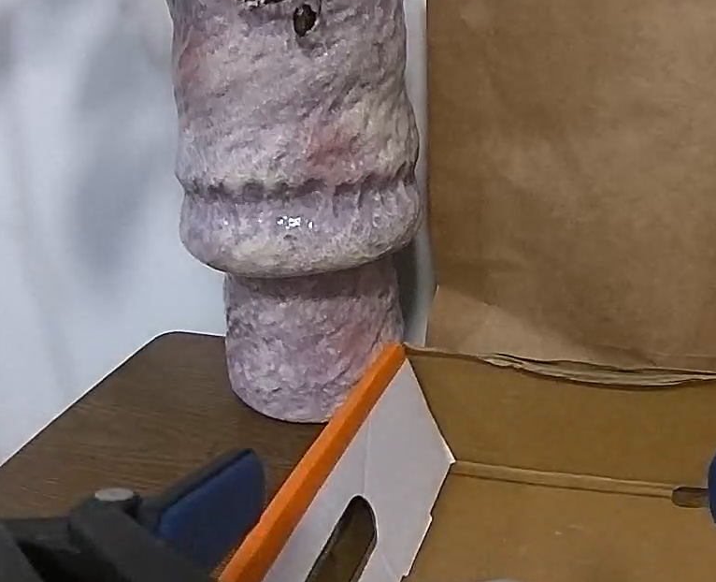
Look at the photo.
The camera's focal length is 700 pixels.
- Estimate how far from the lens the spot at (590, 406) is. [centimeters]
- 29.5 centimeters.
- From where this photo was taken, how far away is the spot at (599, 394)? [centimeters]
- 29.2 centimeters.
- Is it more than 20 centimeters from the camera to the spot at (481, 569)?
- Yes.
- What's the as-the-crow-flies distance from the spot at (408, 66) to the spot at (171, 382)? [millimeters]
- 246 millimeters.
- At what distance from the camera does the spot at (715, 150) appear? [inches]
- 11.6 inches.
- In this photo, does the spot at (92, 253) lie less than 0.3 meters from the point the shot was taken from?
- No.
